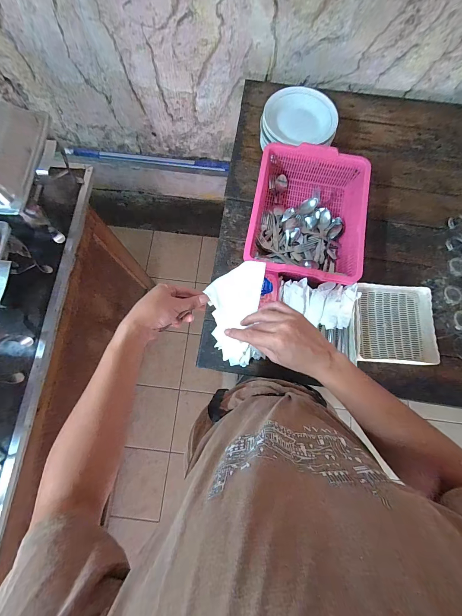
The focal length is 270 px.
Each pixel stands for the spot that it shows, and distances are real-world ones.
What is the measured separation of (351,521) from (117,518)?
1397 millimetres

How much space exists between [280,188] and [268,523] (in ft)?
2.832

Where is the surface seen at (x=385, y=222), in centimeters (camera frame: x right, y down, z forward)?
(49.3, -27.3, 85.3)

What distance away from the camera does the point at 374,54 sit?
2.959 ft

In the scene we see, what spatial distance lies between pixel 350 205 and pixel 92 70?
1184 mm

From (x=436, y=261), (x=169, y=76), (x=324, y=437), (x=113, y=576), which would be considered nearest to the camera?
(x=113, y=576)

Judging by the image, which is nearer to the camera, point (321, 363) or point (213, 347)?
point (321, 363)

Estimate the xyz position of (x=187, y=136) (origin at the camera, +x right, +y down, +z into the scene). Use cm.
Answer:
(-21.9, -86.5, 134.7)

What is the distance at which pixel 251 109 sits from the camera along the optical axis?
3.153 ft

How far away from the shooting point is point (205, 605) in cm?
16.1

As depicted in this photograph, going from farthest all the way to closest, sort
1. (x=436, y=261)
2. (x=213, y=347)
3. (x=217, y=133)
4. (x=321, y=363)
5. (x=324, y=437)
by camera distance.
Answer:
(x=217, y=133) > (x=436, y=261) > (x=213, y=347) > (x=321, y=363) > (x=324, y=437)

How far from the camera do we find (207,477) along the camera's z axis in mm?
292

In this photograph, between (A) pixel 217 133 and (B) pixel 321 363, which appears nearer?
(B) pixel 321 363

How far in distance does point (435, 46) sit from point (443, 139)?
27.7cm

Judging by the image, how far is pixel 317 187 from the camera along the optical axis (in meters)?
0.834

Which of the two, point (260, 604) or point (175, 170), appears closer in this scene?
point (260, 604)

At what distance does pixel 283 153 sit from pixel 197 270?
2.772 feet

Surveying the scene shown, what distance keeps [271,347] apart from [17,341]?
0.643 metres

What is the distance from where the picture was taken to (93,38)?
98.1 centimetres

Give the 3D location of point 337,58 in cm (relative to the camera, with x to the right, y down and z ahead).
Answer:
(37.2, -86.9, 92.8)

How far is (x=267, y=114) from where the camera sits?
81.7 cm

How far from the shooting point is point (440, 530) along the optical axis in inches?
8.12

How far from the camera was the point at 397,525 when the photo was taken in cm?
19.9
